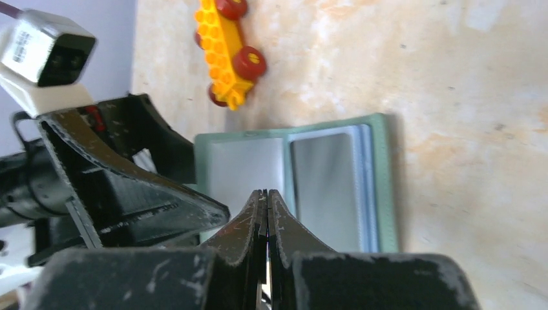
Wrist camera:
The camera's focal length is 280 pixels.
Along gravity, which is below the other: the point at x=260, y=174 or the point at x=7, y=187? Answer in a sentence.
The point at x=260, y=174 is lower.
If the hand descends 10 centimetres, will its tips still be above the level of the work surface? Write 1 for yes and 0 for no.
0
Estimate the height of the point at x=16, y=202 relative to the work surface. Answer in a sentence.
It's 16.8 centimetres up.
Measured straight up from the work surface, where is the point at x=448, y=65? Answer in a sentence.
Its height is 0.0 centimetres.
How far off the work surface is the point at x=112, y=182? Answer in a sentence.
It's 12.1 centimetres up.
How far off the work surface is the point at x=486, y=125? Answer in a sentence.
Its height is 0.0 centimetres.
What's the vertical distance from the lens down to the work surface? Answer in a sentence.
The camera is at 16.0 centimetres.
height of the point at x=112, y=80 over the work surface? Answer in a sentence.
Its height is 2.2 centimetres.
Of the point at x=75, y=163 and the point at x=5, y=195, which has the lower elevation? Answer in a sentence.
It's the point at x=75, y=163.
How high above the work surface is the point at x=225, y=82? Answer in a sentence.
It's 3.1 centimetres up.
